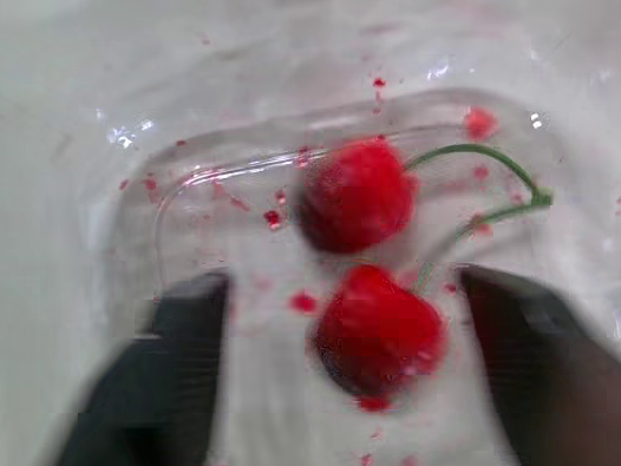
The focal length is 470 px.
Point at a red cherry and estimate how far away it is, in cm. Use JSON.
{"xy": [355, 196], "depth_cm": 11.6}
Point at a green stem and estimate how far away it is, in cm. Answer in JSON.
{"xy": [542, 198], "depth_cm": 12.4}
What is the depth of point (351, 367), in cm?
11.2
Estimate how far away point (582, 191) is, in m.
0.122
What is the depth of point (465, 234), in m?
0.124
